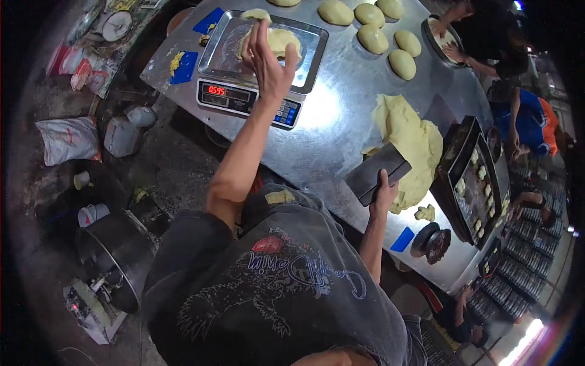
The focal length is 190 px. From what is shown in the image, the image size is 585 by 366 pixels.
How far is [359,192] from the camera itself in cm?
53.3

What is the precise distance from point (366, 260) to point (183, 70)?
830 mm

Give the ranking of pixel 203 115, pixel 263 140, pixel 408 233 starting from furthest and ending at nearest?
pixel 408 233 > pixel 203 115 > pixel 263 140

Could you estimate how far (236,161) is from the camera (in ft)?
1.089

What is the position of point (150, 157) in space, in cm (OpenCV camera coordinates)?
(-125.1, -25.5, 125.3)

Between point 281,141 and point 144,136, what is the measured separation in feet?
4.854

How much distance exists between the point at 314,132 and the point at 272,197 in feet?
0.877

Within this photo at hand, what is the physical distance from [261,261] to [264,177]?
42.2cm

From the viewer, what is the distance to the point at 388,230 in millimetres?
733

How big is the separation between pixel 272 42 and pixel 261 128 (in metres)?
0.267

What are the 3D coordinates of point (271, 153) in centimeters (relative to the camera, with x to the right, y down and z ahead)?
(-7.7, -10.9, 59.5)

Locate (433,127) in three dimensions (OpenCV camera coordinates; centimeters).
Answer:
(58.5, -25.2, 60.4)

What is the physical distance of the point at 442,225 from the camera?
0.797 meters

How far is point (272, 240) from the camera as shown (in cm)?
25.5

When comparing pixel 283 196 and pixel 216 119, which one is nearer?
pixel 283 196

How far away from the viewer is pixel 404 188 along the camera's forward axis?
0.594 m

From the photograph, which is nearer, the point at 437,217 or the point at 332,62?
the point at 332,62

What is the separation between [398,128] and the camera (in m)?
0.557

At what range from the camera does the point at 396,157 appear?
0.520m

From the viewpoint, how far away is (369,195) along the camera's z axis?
0.527m

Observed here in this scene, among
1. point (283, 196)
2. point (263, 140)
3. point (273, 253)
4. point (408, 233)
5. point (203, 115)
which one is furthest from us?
point (408, 233)

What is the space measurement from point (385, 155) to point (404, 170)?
77 mm

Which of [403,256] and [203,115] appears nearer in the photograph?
[203,115]
